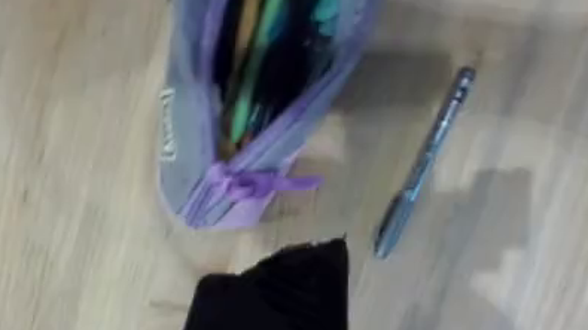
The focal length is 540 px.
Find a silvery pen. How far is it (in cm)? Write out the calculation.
Pixel: (422, 164)
Opposite edges: (377, 256), (471, 68)
Span in pixels = √((471 - 377)² + (256 - 68)²) = 210 px
Actual span ≈ 14.4 cm
Distance from the camera = focal length × actual span / span in pixels = 540 × 14.4 / 210 = 37.0 cm
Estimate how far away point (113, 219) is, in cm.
37.7
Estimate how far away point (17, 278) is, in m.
0.379
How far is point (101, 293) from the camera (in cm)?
38.4
